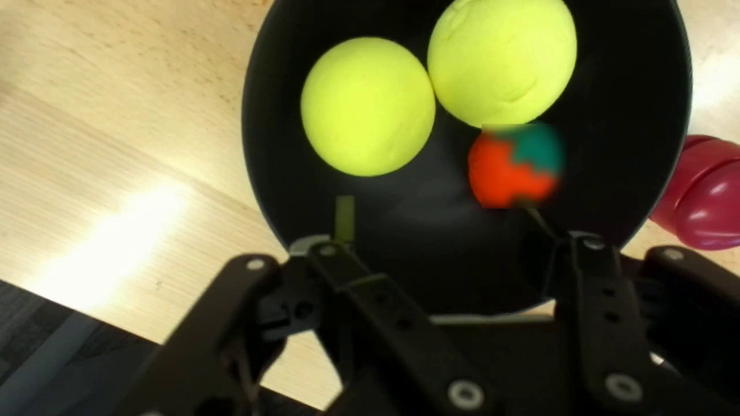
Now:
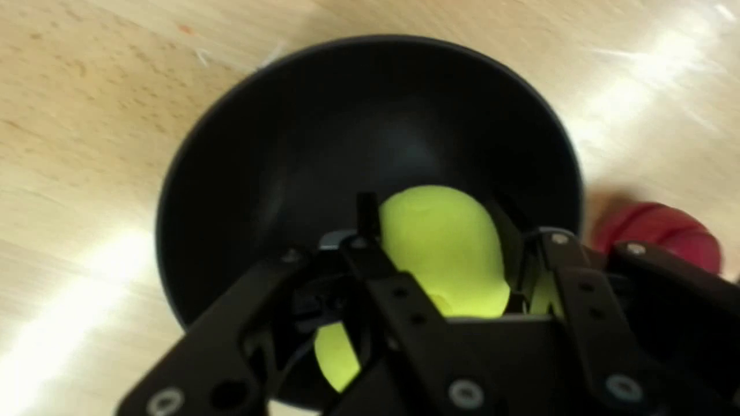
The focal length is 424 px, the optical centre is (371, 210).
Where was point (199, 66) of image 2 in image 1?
out of view
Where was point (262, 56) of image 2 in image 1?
out of view
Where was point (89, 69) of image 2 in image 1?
out of view
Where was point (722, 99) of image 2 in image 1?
out of view
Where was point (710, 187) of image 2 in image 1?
out of view
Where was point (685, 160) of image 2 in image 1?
out of view
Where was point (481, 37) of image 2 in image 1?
out of view
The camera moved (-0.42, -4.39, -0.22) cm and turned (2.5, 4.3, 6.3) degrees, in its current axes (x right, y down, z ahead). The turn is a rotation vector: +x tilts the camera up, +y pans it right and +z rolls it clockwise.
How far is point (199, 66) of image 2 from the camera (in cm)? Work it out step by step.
Same point in image 1: out of view, so can't triangulate
Estimated depth ≈ 19.3 cm
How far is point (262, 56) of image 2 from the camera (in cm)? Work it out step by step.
Same point in image 1: out of view, so can't triangulate
Estimated depth ≈ 19.4 cm
